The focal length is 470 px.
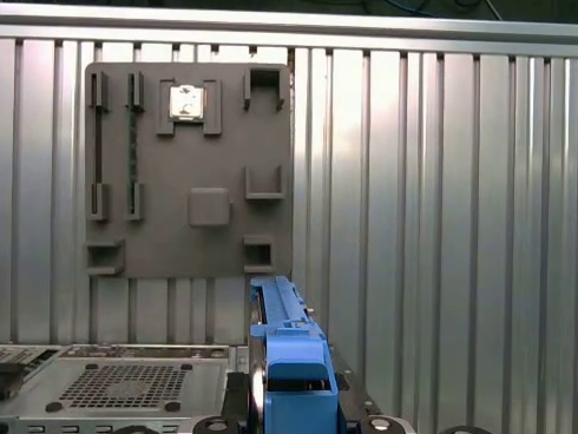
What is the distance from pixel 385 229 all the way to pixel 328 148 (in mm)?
104

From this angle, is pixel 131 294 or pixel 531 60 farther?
pixel 531 60

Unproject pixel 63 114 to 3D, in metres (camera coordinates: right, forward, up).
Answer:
(-0.231, 0.463, 0.104)

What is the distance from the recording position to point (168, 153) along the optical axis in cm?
46.5

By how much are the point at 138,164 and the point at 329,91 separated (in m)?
0.21

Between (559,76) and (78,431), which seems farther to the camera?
(559,76)

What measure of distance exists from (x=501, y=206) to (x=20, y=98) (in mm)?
516

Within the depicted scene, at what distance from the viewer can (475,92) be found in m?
0.51

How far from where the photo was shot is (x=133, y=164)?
453mm

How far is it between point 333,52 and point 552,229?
0.998ft

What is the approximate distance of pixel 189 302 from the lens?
0.48m

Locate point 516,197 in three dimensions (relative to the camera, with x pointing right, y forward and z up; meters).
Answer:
(0.243, 0.510, 0.021)

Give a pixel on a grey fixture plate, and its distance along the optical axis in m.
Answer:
(190, 170), 0.468 m

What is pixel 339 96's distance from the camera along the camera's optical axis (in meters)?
0.49

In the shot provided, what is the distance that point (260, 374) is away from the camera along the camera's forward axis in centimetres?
13.9

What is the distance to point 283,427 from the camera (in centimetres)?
12.5

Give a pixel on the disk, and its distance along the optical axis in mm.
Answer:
(290,375), 131 mm

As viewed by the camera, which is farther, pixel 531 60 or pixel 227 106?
pixel 531 60

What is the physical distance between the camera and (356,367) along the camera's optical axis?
49.5cm
